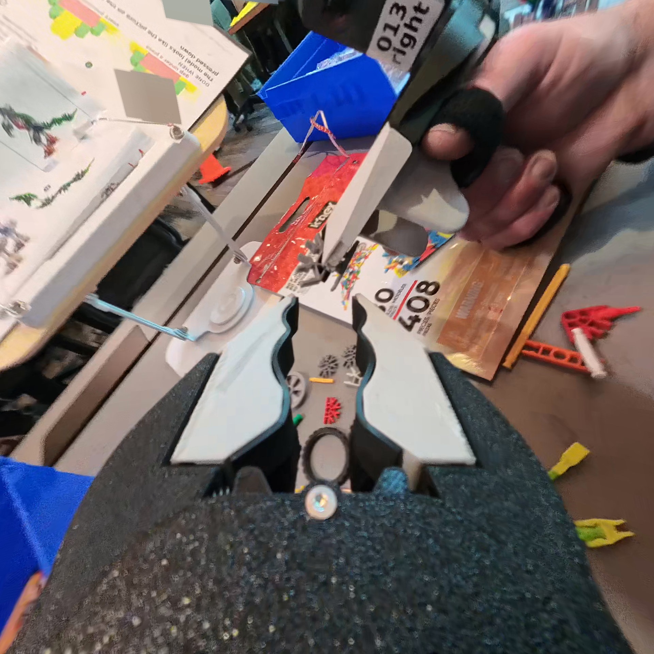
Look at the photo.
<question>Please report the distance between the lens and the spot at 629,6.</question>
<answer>128 mm</answer>
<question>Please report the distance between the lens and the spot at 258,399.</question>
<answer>77 mm</answer>
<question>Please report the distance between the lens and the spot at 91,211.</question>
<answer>230 mm</answer>
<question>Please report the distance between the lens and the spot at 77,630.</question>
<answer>38 mm</answer>
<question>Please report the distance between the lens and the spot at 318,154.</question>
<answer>485 mm</answer>
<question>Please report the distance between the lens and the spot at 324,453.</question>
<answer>222 mm</answer>
